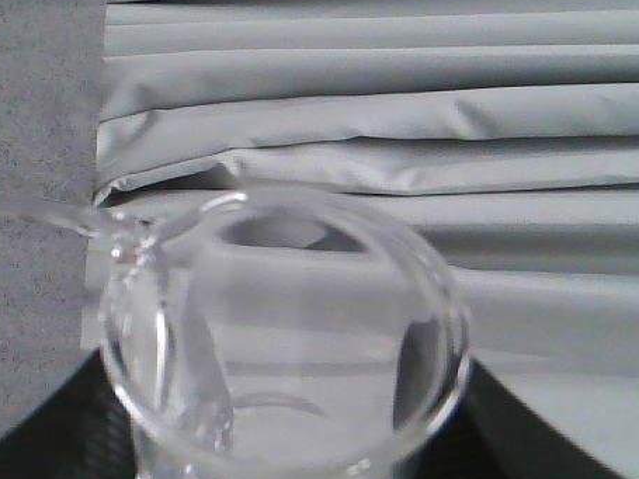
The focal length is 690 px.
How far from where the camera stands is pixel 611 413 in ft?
2.221

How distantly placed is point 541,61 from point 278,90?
239 mm

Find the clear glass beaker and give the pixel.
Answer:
(280, 332)

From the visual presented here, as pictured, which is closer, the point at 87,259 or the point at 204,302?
the point at 204,302

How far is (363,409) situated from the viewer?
10.7 cm

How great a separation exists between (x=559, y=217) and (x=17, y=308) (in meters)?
0.455

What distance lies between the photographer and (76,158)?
2.011 ft

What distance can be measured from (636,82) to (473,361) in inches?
23.40

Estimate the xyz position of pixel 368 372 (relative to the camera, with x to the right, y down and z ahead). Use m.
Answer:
(0.008, 0.021, 0.113)

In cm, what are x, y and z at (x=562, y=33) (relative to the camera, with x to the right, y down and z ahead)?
(21.5, -18.4, 61.4)

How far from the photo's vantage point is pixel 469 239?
24.93 inches

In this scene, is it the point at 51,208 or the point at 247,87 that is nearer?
the point at 51,208

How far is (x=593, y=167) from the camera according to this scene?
0.616 m

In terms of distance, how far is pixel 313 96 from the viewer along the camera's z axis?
655 mm

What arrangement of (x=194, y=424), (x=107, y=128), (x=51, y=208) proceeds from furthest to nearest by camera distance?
(x=107, y=128)
(x=51, y=208)
(x=194, y=424)

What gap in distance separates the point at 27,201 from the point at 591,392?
537 mm

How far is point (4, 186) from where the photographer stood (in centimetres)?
49.8

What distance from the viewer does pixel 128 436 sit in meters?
0.095
